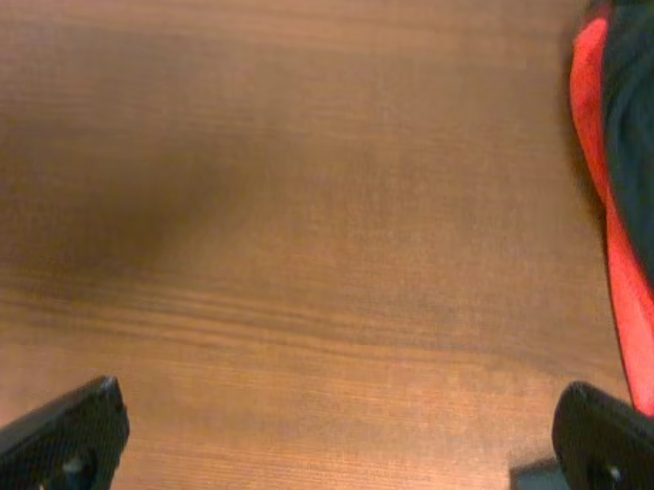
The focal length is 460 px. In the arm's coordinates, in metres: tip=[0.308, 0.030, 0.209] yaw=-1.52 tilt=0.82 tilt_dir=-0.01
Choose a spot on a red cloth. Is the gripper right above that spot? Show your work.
Red cloth: at (639, 320)
Spot straight below the gripper: (318, 417)
Gap right in the picture ≈ 0.227 m
Gap up in the picture ≈ 0.067 m
Picture right, in the arm's axes = (cos(yaw), sin(yaw)) = (cos(-1.52), sin(-1.52)) = (0.051, -0.999)
Picture up, in the arm's axes = (-sin(yaw), cos(yaw)) = (0.999, 0.051)
Move = gap right × picture right + gap up × picture up = 0.227 × (0.051, -0.999) + 0.067 × (0.999, 0.051) = (0.079, -0.223) m
Target = tip + move = (0.308, 0.030) + (0.079, -0.223) = (0.387, -0.193) m
Length of the move = √(0.079² + (-0.223)²) = 0.237 m
Lined up (within 0.02 m)? 0.237 ≥ 0.02, so no
